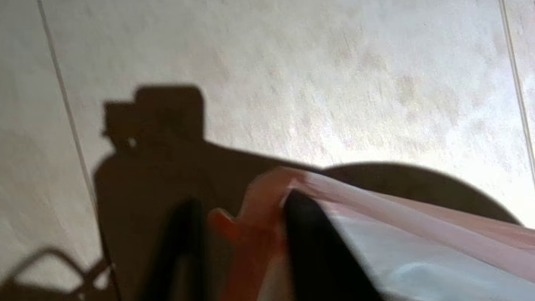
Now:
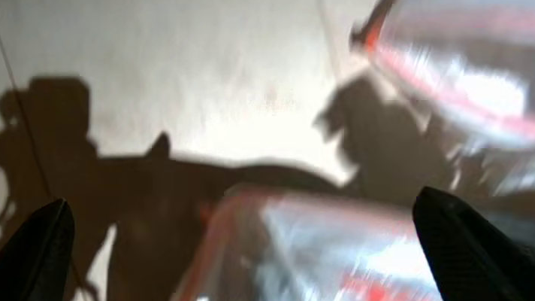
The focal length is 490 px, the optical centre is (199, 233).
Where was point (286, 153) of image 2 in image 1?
[427, 165]
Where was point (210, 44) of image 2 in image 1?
[321, 10]
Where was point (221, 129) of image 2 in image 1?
[332, 129]
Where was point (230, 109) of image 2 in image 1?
[346, 102]
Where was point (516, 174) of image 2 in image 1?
out of view
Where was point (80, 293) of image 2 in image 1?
out of view
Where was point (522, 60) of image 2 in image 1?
out of view
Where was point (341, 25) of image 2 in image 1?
out of view
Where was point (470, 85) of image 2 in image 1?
out of view
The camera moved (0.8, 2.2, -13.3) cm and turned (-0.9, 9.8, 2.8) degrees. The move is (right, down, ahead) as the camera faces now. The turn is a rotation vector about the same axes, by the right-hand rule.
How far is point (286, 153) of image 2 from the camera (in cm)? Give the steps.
In image 1: (427, 165)
Lens distortion: small
With the camera's turn undone = (427, 165) rotated by (0.9, -9.8, -2.8) degrees = (329, 153)
Shift in x = 329 - 286 = 43 px
Pixels from centre = 329 - 199 = 130 px
Depth = (focal length × move right - pixels from centre × move ahead) / shift = (490 × 0.8 - 130 × (-13.3)) / 43 = (392 - (-1729)) / 43 = 2121 / 43 = 49.3 cm
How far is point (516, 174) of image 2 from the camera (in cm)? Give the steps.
In image 1: out of view, so can't triangulate
Estimated depth ≈ 44.2 cm
